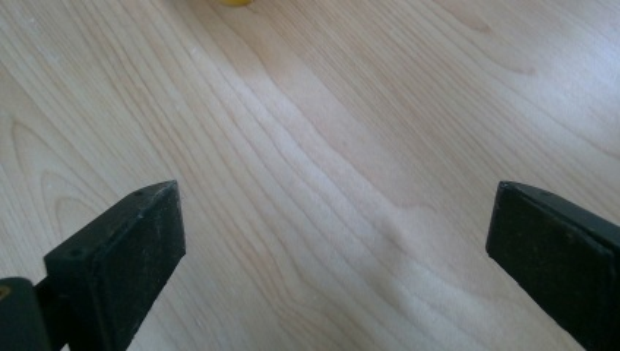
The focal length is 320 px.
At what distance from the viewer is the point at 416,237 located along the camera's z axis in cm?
14.2

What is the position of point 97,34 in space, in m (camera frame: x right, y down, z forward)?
(-0.111, -0.074, 0.165)

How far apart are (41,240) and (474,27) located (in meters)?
0.238

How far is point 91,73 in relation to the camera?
15.9 cm

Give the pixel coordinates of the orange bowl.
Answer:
(234, 2)

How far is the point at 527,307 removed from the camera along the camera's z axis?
0.135 m

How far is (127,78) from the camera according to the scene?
159 mm

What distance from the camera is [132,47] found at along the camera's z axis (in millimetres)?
164

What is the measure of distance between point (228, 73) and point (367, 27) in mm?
79

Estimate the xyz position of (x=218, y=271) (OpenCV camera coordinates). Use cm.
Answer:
(-3.9, 4.1, 13.5)

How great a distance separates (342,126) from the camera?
0.155 m

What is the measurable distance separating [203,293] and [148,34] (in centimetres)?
13.4

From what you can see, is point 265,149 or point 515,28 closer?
point 265,149

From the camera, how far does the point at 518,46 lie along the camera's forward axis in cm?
17.2

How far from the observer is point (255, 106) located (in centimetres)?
15.7

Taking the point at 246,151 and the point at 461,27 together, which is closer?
the point at 246,151

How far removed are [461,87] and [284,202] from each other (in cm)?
10.9
